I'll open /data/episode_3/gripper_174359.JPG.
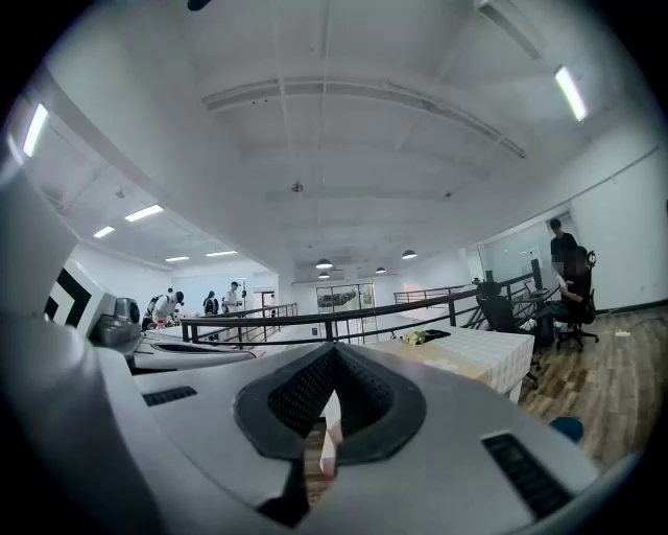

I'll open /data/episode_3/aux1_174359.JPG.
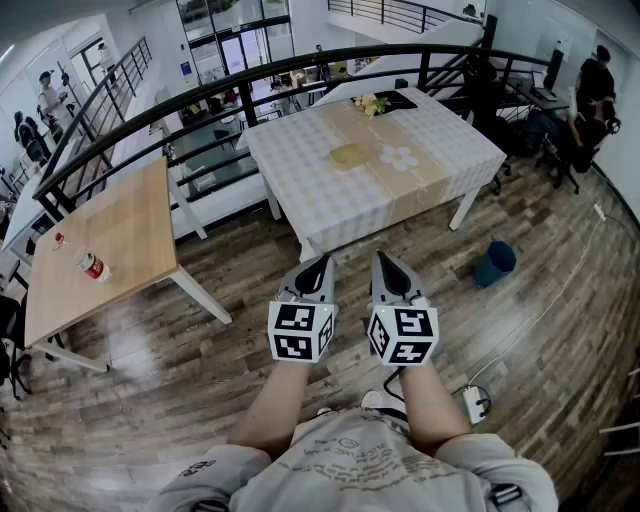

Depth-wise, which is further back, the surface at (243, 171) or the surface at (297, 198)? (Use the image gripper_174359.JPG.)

the surface at (297, 198)

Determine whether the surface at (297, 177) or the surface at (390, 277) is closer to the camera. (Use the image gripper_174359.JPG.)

the surface at (297, 177)

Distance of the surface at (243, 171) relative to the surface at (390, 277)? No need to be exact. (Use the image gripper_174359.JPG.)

7.1 metres

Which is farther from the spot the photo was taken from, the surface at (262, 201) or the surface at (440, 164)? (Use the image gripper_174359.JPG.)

the surface at (262, 201)

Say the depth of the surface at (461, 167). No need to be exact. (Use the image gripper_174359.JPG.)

2.8 metres

